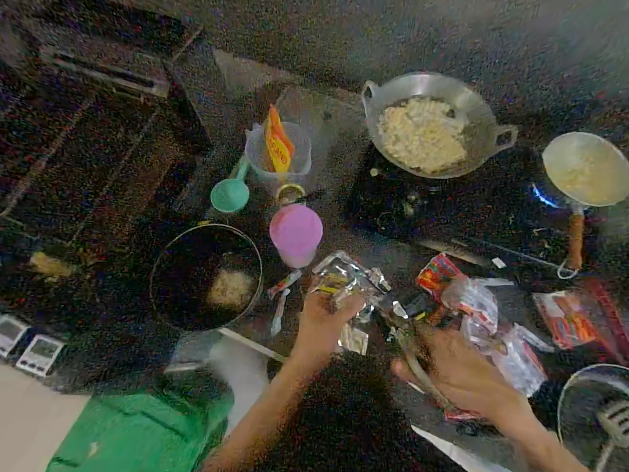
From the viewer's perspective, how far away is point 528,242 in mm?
665

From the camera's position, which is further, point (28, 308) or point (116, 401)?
point (116, 401)

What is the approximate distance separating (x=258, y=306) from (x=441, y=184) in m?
0.54

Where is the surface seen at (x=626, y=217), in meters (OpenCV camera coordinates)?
(0.720, -0.044, 0.643)

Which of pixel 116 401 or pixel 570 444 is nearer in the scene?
pixel 570 444

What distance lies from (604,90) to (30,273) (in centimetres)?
140.4

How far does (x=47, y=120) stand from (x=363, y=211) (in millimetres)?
657

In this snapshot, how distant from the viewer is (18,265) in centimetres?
63.5

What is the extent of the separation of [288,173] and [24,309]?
0.61 meters

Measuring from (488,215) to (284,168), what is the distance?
509 millimetres

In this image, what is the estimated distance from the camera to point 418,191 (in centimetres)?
68.7

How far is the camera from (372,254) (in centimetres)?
71.5

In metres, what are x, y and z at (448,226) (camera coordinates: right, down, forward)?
(0.336, -0.023, 0.698)

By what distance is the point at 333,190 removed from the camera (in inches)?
26.85

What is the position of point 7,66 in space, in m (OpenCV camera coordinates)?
(-0.460, -0.254, 0.420)

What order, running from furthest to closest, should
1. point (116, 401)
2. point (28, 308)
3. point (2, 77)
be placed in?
point (116, 401)
point (28, 308)
point (2, 77)

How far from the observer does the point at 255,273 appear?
728mm

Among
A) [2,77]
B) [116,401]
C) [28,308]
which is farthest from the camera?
[116,401]

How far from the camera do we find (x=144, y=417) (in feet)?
2.75

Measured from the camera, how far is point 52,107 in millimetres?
506

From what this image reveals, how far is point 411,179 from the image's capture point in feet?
2.24

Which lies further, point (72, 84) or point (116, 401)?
point (116, 401)

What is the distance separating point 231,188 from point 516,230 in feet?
2.37
